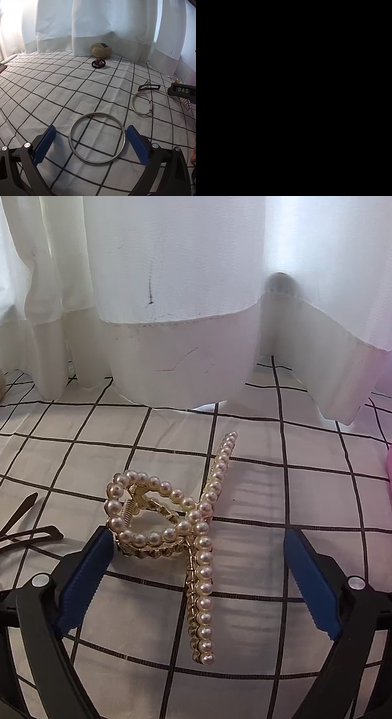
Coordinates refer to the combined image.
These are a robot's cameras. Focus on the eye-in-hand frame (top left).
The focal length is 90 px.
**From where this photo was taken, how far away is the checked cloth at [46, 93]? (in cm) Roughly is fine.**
16 cm

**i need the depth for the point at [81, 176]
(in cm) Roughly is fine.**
7 cm

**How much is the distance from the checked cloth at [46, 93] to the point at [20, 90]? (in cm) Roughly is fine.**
9 cm

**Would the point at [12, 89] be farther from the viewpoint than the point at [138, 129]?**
yes

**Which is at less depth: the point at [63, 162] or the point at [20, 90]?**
the point at [63, 162]

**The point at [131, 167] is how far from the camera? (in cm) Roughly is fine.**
8 cm

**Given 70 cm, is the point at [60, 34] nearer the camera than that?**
yes

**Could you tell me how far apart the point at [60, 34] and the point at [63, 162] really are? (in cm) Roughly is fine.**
43 cm

